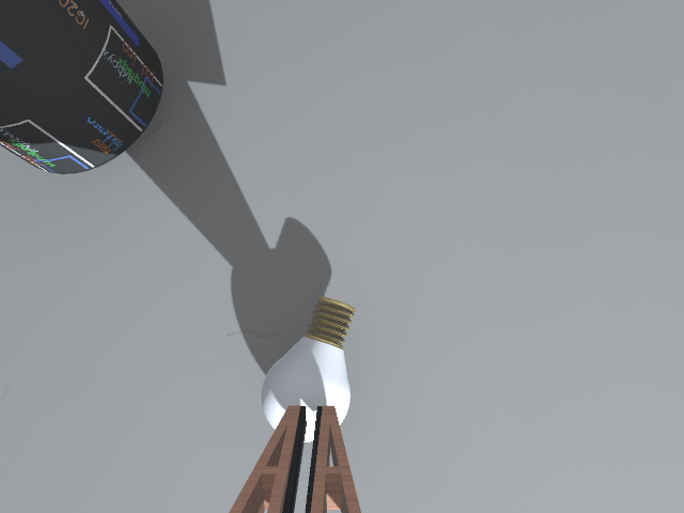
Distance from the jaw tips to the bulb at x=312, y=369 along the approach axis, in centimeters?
1.0 cm.

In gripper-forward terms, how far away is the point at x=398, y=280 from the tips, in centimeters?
4.0 cm along the approach axis.

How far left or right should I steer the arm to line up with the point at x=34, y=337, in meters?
About 0.100 m to the left.

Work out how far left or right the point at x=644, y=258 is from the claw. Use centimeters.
From here, 9.3 cm to the right.

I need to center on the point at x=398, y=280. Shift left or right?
Hmm, right.

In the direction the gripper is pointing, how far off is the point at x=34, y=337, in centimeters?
5.0 cm forward.

